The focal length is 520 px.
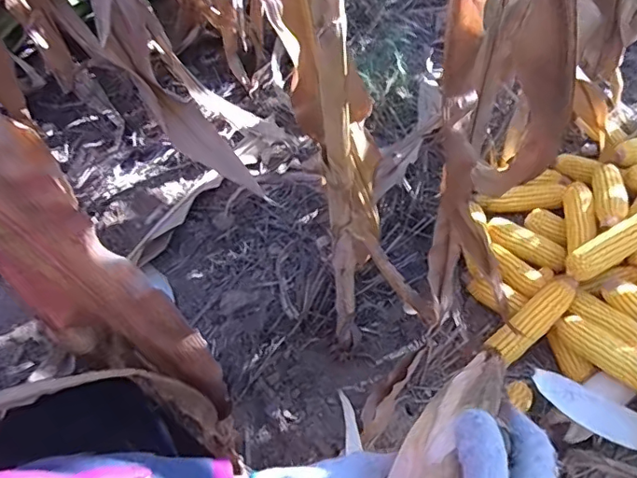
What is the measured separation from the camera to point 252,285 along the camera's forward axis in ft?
3.156

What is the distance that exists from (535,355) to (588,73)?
526 mm

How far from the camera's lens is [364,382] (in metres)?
0.888

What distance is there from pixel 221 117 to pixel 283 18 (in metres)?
0.726

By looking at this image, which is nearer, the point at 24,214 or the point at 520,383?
the point at 24,214

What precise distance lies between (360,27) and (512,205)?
0.641 metres

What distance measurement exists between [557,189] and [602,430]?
0.464 m

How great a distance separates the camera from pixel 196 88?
115.8 cm

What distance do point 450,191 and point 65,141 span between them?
0.914 m

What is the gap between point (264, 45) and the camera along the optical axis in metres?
1.281

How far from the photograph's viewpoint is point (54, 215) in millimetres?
338

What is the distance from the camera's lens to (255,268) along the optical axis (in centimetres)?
98.5

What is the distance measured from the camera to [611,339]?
0.833 meters

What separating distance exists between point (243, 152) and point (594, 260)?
0.743 metres

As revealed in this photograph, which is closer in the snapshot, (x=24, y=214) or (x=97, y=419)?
(x=24, y=214)

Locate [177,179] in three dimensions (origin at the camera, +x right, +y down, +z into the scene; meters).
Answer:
(-0.294, -0.124, 1.119)

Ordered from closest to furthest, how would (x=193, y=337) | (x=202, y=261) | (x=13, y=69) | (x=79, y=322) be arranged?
(x=79, y=322) < (x=193, y=337) < (x=202, y=261) < (x=13, y=69)

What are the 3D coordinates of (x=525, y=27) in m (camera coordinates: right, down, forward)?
(0.166, -0.169, 0.409)

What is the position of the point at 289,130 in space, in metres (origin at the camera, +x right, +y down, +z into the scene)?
(-0.063, -0.240, 1.161)

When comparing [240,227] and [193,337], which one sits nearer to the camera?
[193,337]

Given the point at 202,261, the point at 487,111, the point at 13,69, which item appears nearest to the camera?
the point at 487,111

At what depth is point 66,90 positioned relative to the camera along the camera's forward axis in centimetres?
128.2

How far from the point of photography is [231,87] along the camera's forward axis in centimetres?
127.1
